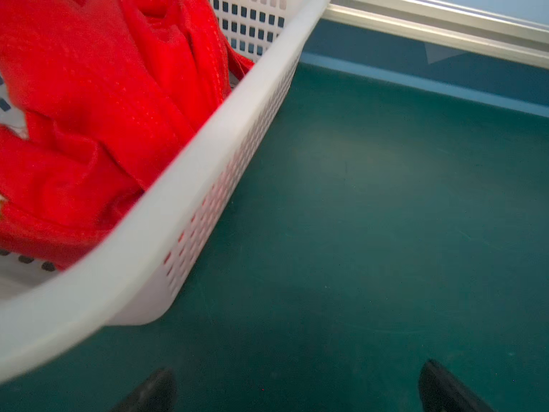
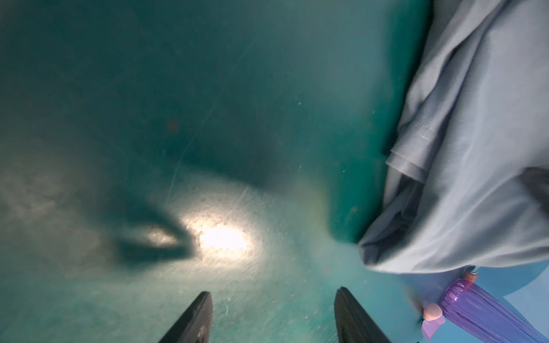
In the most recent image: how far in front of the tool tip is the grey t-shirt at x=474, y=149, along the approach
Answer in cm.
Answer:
~6.4 cm.
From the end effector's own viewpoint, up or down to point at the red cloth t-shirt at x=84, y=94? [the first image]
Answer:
Up.
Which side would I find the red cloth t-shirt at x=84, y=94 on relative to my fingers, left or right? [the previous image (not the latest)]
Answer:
Left.
